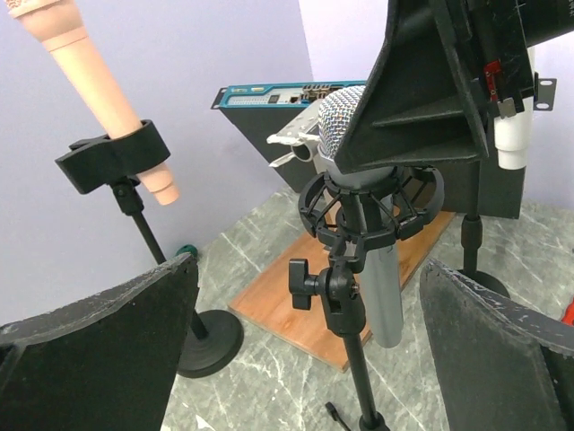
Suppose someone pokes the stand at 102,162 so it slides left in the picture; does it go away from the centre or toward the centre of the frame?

away from the centre

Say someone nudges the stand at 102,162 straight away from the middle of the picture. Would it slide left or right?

left

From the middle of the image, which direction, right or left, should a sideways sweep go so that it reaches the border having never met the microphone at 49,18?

right

